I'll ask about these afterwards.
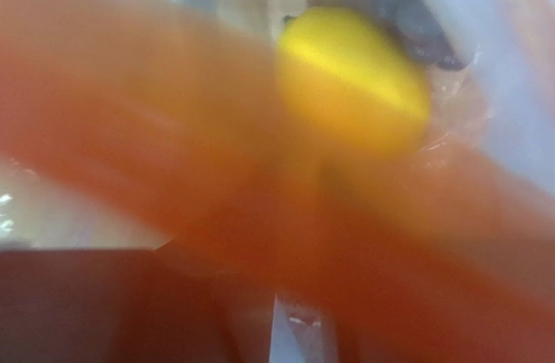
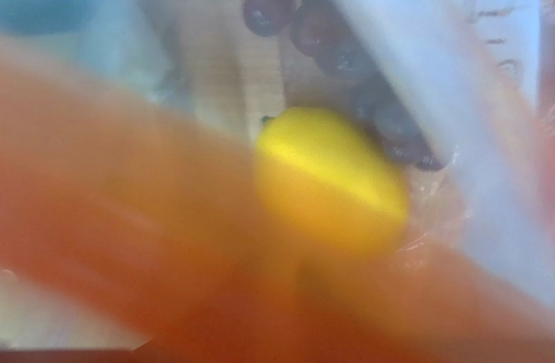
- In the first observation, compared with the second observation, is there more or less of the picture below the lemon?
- More.
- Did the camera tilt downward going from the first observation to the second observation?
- No.
